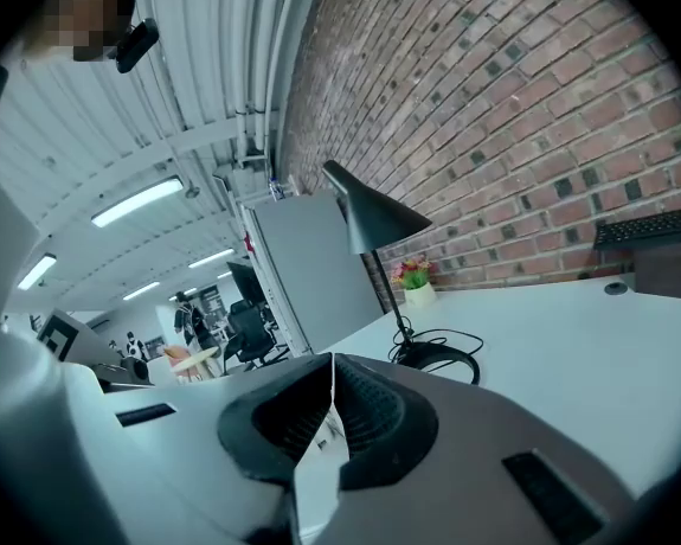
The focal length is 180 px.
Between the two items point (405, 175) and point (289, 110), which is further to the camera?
point (289, 110)

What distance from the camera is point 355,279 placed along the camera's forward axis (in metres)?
0.99

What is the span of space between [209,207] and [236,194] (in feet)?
2.71

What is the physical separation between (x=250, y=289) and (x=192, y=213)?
171.9 cm

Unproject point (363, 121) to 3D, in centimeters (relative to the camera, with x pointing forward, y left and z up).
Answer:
(65.5, -10.4, 67.5)

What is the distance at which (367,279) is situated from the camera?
102.4cm

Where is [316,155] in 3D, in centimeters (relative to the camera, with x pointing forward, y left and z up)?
(110.8, 16.2, 81.4)

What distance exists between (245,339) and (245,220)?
4.998 feet

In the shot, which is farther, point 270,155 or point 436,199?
point 270,155

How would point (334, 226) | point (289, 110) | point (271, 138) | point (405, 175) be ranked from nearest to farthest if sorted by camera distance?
point (405, 175)
point (334, 226)
point (289, 110)
point (271, 138)

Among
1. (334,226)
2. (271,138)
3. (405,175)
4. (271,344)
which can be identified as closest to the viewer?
(405,175)

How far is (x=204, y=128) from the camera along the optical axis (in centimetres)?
116.6

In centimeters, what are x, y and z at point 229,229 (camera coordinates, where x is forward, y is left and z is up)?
(327.7, 229.8, 89.2)

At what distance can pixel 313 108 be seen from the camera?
89.3 cm

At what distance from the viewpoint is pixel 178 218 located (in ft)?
7.38

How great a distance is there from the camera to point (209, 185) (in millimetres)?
2015

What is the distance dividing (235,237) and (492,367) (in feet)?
14.37

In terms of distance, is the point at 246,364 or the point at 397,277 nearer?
the point at 397,277

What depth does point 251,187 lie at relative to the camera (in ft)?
6.89

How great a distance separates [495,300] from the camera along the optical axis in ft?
1.37

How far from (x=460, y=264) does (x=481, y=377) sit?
0.44 m

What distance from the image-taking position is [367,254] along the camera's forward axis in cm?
105.8

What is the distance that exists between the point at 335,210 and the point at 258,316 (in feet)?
6.28
